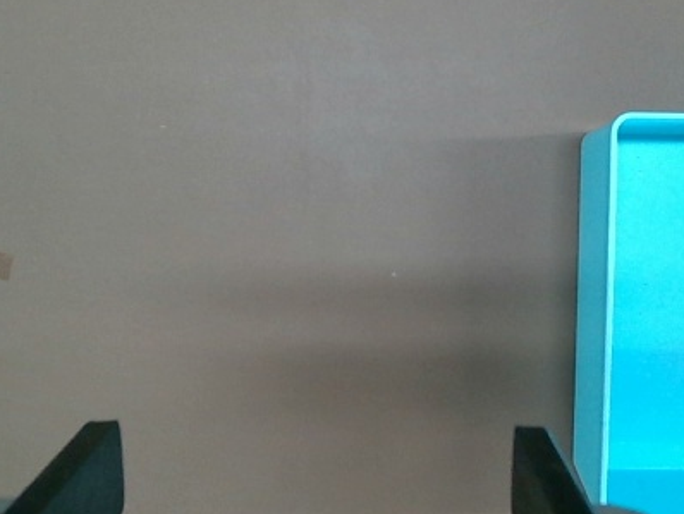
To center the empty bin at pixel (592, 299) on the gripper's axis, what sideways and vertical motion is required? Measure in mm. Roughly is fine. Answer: 192 to the right, 61 down
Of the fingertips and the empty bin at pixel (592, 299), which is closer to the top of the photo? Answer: the empty bin at pixel (592, 299)
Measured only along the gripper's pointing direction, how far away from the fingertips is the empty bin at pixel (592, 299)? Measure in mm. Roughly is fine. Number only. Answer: 357
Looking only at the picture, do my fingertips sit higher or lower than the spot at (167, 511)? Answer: higher
